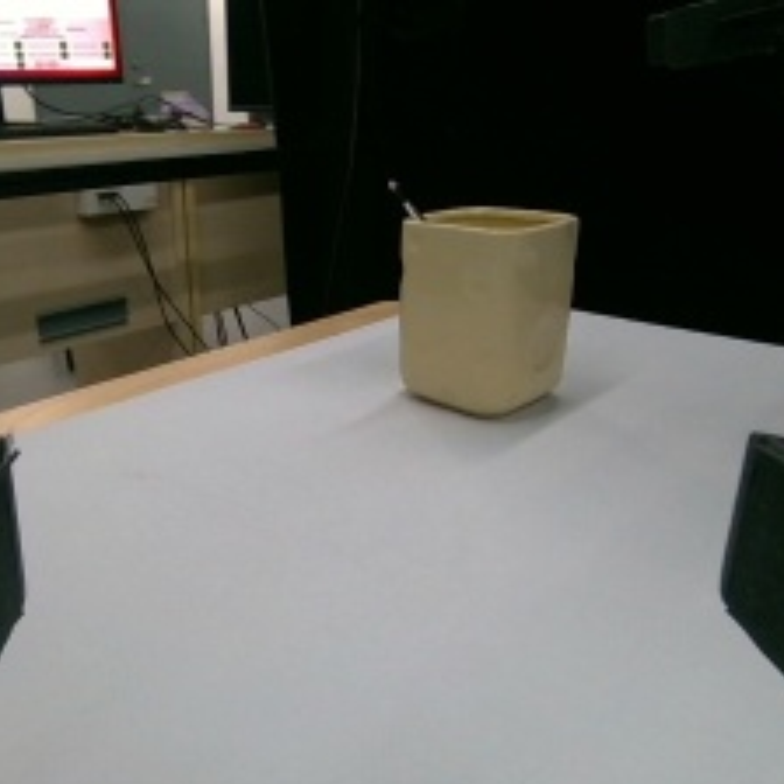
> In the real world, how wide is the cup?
approximately 96 millimetres
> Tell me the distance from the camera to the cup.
approximately 411 millimetres
